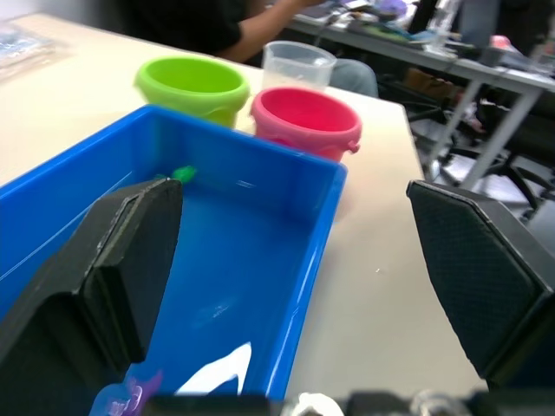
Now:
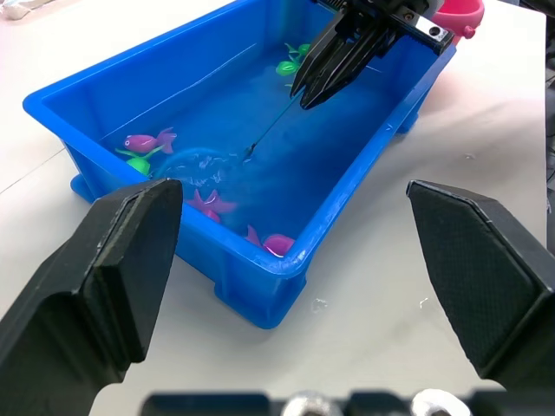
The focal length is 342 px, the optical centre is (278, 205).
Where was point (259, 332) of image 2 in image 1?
out of view
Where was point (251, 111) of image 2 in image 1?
hidden
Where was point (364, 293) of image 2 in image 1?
out of view
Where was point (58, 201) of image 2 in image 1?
out of view
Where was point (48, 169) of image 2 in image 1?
out of view
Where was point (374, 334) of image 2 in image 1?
out of view
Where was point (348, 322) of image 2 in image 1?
out of view
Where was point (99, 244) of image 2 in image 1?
on the gripper
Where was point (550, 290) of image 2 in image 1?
on the gripper
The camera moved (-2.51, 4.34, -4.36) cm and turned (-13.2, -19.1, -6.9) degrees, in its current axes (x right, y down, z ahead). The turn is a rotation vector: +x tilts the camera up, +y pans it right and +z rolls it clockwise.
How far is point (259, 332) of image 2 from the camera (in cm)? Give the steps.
Match in image 1: out of view, so can't triangulate
Estimated depth: about 20.5 cm
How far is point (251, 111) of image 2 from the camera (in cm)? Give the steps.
Match in image 1: hidden, so can't triangulate
Estimated depth: about 30.8 cm
